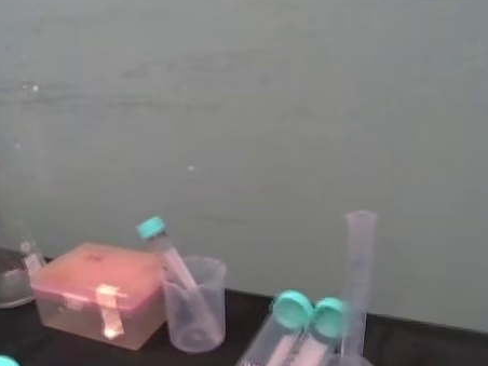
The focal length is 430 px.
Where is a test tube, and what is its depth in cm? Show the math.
Pixel: (292, 312)
Opposite edges: (257, 336), (288, 353)
Size in the image = √((288 - 257)² + (353 - 336)²) = 35 px
Physical size ≈ 3.1 cm
Distance from the camera = focal length · physical size / size in the image = 430 · 3.1 / 35 = 38.1 cm
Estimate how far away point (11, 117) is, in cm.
88.2
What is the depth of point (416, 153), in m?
0.591
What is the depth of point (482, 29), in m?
0.508
